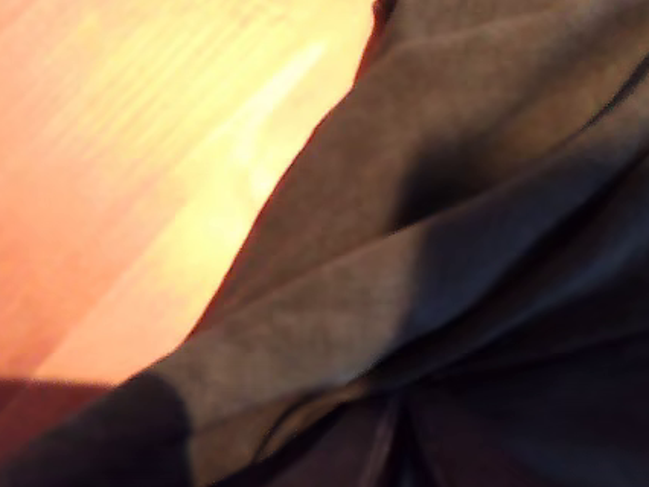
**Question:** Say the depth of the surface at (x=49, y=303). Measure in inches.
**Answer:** 5.1 inches

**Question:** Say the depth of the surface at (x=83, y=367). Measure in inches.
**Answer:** 5.1 inches

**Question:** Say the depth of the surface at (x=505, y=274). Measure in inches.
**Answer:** 5.2 inches

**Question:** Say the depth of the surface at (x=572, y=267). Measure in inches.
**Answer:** 5.3 inches

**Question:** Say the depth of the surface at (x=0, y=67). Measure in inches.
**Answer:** 5.3 inches

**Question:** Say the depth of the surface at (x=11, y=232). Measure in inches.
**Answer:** 5.2 inches

